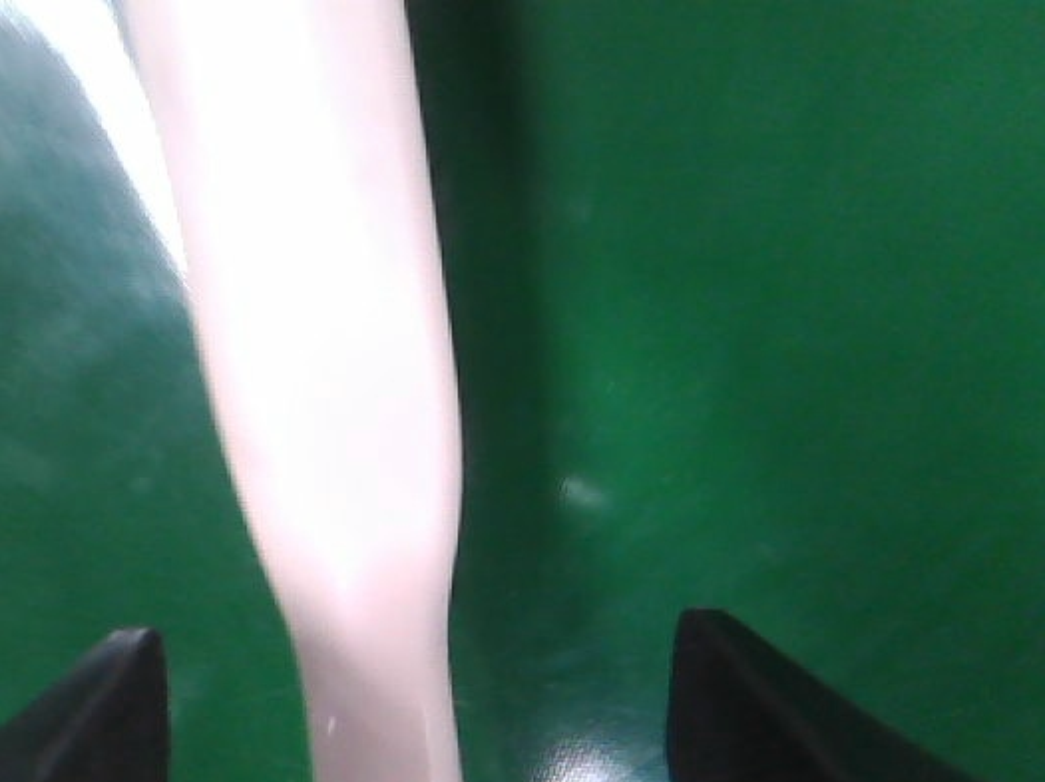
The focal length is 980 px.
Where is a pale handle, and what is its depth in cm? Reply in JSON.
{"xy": [283, 100], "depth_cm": 14.3}
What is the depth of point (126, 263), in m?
0.21
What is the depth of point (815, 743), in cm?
8.6
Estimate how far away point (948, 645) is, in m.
0.22
